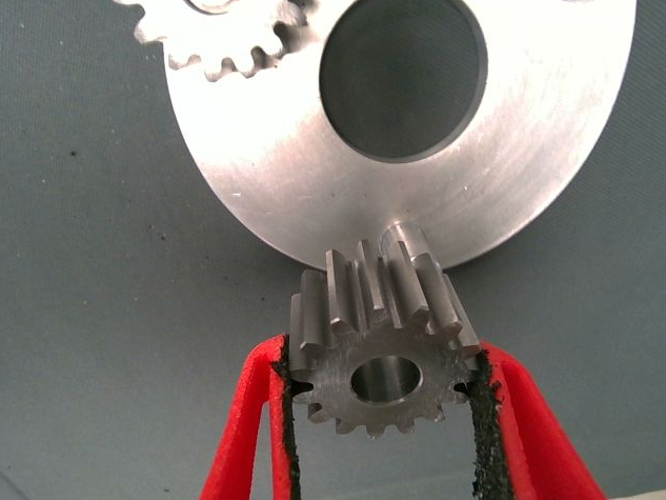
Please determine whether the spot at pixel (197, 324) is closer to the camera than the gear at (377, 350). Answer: No
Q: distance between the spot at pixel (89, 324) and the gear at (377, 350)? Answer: 129 mm
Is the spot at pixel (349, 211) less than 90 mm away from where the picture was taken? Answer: No
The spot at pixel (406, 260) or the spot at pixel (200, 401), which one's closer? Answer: The spot at pixel (406, 260)
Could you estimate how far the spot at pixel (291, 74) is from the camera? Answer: 117 mm
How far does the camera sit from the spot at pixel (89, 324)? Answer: 160 mm
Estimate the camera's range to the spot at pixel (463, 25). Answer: 119 mm
